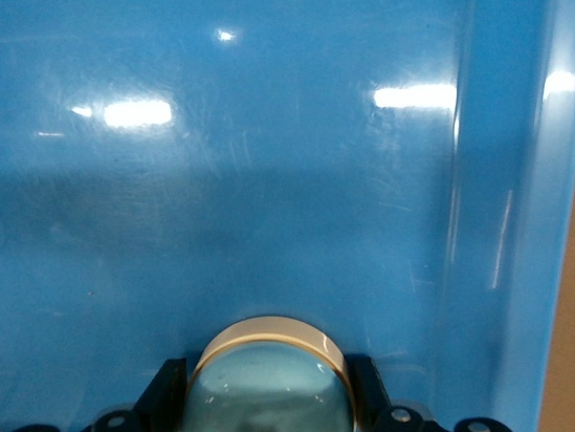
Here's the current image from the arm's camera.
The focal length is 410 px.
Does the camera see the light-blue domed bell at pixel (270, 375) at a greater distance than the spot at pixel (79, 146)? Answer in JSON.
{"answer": false}

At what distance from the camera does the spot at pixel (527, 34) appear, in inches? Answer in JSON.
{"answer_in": 4.5}

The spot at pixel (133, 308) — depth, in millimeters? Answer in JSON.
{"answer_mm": 155}

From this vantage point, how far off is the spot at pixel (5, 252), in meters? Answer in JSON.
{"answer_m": 0.156}

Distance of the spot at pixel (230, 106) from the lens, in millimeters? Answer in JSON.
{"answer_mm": 141}

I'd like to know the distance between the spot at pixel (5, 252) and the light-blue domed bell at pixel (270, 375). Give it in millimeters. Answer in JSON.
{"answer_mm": 113}

